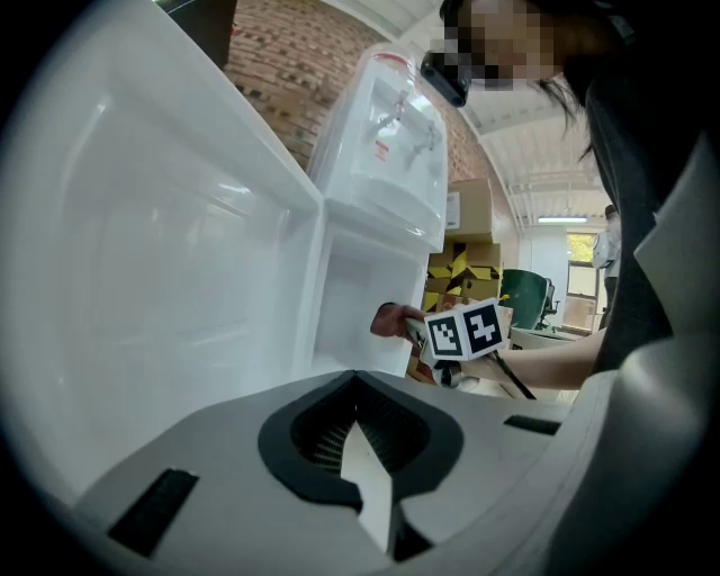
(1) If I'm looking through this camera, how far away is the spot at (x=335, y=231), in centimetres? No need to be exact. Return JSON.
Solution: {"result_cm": 26}
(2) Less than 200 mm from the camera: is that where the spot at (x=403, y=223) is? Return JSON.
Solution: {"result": false}
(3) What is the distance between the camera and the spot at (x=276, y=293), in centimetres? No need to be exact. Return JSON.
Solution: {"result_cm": 19}
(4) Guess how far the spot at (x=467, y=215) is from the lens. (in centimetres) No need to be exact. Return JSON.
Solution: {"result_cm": 53}
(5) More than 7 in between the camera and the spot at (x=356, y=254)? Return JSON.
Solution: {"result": true}
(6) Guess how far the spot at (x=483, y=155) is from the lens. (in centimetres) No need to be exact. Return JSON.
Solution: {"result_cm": 168}
